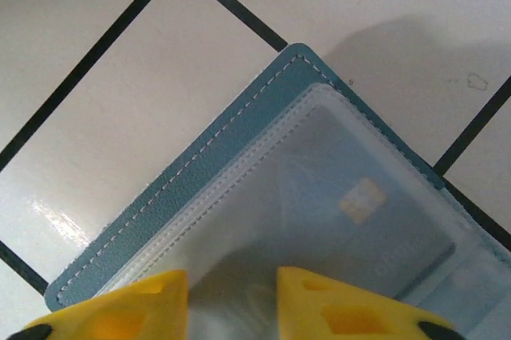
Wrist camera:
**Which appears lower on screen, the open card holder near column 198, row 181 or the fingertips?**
The fingertips

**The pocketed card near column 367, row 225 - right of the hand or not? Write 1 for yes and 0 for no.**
1

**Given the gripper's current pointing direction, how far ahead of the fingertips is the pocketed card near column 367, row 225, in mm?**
About 8 mm

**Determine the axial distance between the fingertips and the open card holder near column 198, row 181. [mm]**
About 16 mm

